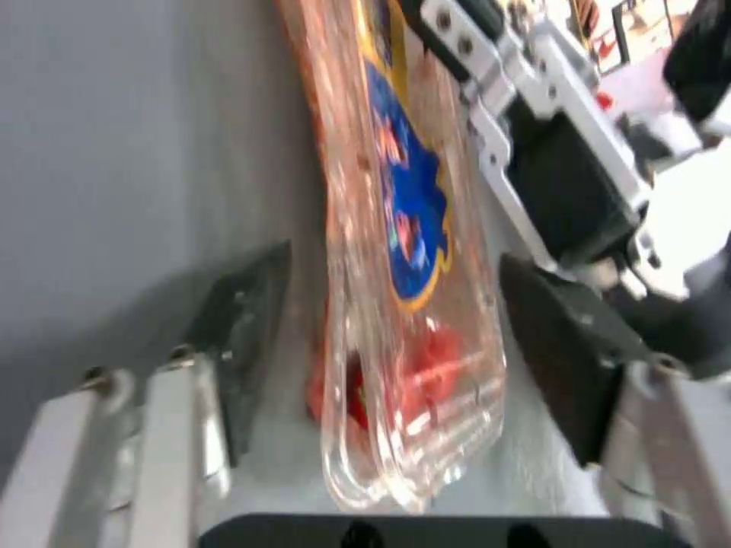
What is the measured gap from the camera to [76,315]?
0.274ft

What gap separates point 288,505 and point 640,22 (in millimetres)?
1602

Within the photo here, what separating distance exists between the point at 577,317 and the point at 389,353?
0.051 m

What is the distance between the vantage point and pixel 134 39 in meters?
0.106

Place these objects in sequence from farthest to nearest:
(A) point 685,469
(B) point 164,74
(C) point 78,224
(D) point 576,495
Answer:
1. (D) point 576,495
2. (B) point 164,74
3. (C) point 78,224
4. (A) point 685,469

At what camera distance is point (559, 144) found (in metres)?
0.116

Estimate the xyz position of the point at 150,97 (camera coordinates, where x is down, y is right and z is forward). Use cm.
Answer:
(-3.9, -6.2, 10.6)

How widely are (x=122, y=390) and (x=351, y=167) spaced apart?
74mm

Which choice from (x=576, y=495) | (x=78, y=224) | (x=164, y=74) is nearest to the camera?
(x=78, y=224)

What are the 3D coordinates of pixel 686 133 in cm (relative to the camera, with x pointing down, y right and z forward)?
(-3.7, 11.1, 12.6)

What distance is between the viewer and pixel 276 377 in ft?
0.392

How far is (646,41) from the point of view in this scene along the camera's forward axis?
123.6cm

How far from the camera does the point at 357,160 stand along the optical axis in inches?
4.52

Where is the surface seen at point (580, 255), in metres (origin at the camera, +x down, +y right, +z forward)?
(-0.005, 0.072, 0.123)

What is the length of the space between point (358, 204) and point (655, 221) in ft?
0.326

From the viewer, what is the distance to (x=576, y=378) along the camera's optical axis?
0.084 m

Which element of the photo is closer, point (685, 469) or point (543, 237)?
point (685, 469)

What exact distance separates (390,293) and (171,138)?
0.242 ft

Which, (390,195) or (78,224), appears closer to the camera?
(78,224)

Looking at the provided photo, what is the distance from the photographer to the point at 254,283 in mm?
98

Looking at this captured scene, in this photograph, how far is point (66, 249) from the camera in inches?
3.33

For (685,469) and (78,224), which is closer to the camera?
(685,469)

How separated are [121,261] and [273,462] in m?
0.060
